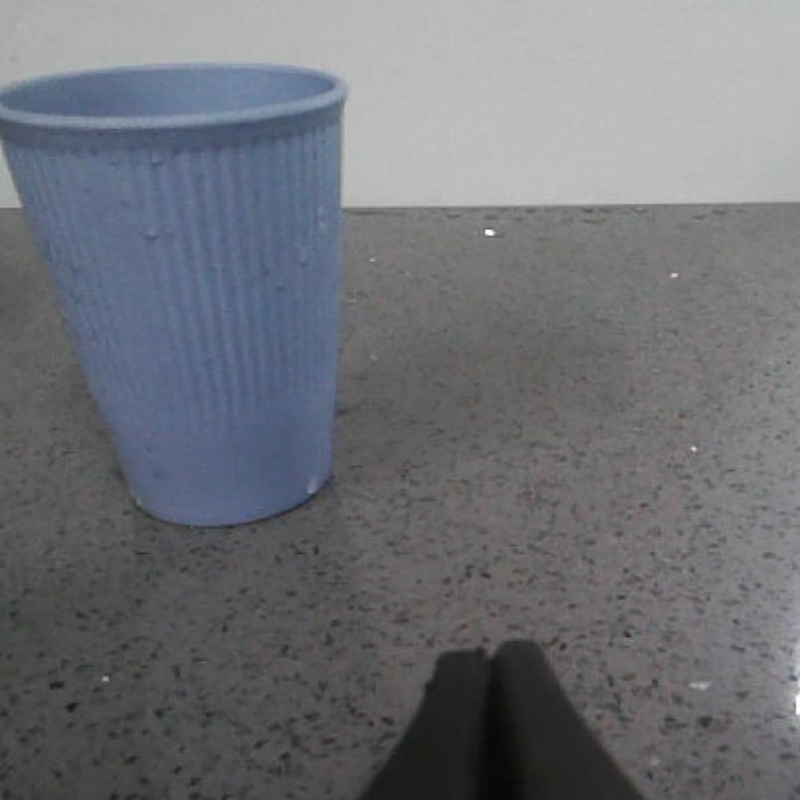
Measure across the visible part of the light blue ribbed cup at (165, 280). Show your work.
Physical size ≈ 12.5 cm
Edge pixels: (165, 66), (165, 519)
Size in pixels = 519 - 66 = 453 px
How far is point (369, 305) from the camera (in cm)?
41.2
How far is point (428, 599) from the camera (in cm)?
23.5
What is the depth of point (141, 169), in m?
0.212
